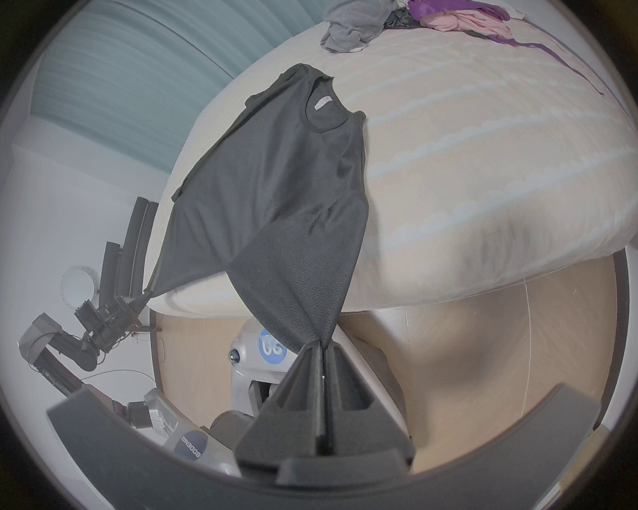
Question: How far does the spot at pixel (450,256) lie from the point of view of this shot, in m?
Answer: ~0.120m

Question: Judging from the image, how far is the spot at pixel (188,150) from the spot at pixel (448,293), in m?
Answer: ~1.086m

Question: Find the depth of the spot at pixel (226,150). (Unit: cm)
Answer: ~35.1cm

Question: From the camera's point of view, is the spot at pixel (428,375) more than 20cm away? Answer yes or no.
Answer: Yes

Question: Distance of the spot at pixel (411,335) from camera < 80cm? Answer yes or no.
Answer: Yes

